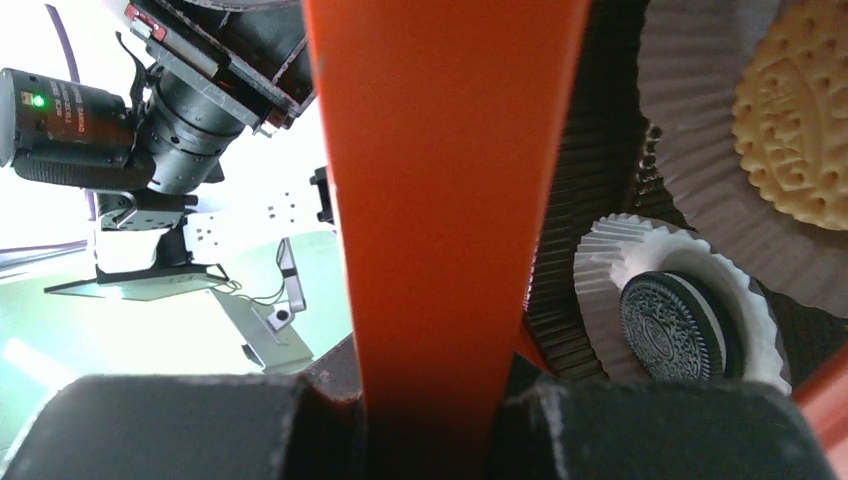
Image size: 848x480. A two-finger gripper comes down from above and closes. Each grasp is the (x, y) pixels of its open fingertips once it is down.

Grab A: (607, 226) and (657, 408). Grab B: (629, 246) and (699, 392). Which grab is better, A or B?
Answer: B

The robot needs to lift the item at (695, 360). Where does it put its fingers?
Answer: [[637, 217], [690, 421]]

